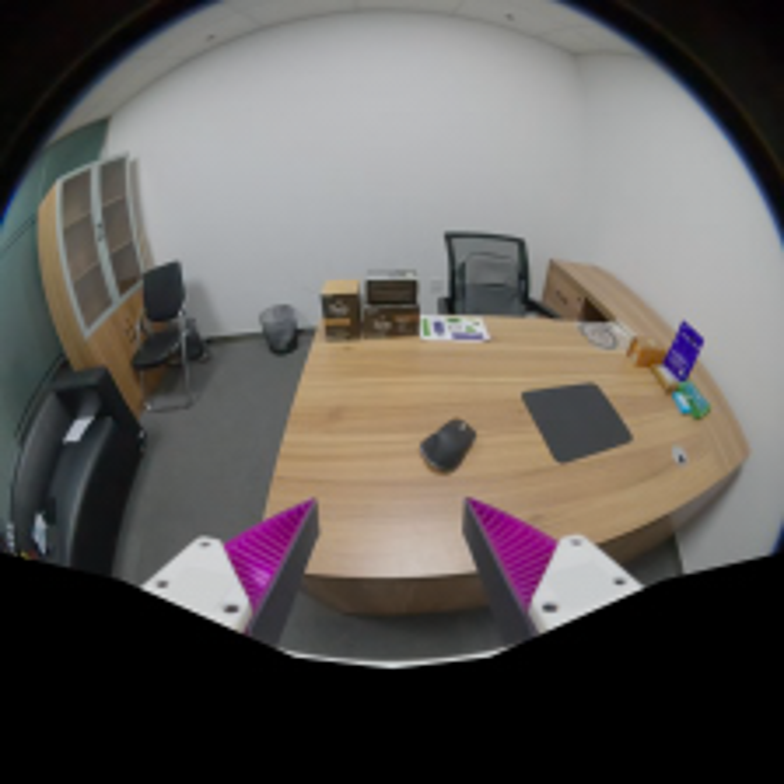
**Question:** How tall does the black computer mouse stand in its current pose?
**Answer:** 4.7 cm

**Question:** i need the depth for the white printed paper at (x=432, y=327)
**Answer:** 88.5 cm

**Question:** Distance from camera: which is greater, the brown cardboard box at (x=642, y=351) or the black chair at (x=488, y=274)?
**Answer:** The black chair

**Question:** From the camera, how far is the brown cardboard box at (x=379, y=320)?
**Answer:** 80.0 cm

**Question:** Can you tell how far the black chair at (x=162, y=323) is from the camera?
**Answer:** 186.0 cm

